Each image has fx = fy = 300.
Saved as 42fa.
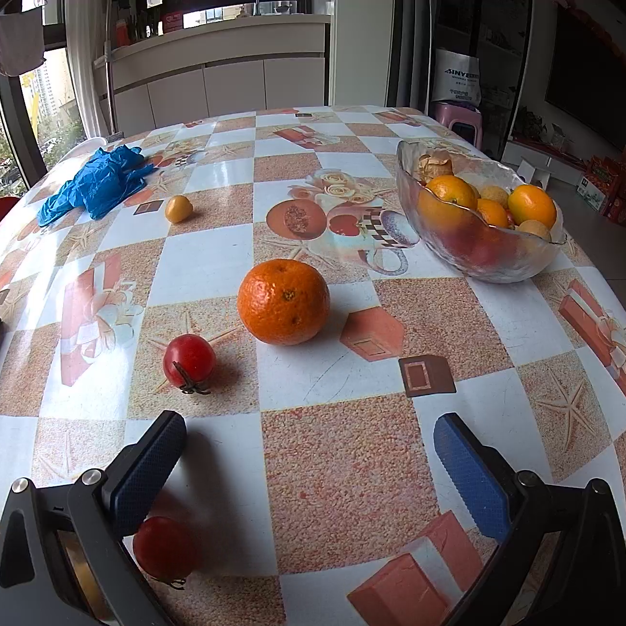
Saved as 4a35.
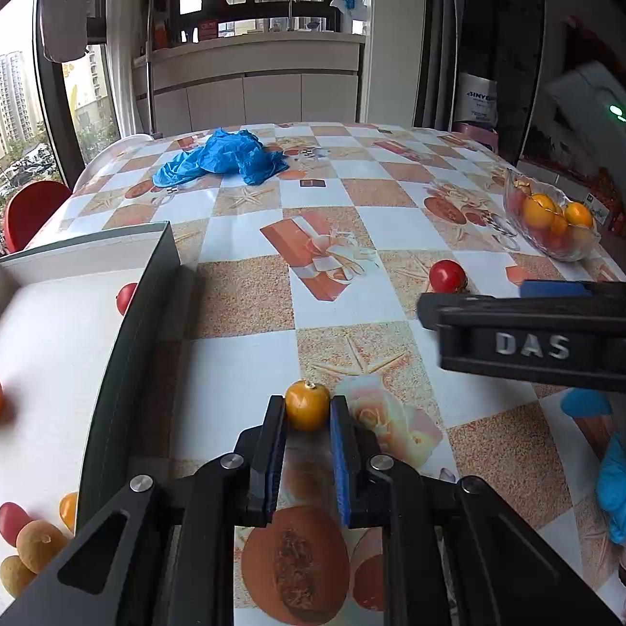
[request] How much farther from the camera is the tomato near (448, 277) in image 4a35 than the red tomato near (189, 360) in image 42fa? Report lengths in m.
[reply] 0.053 m.
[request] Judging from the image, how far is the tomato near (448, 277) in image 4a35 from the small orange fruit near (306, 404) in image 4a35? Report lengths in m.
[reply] 0.115 m.
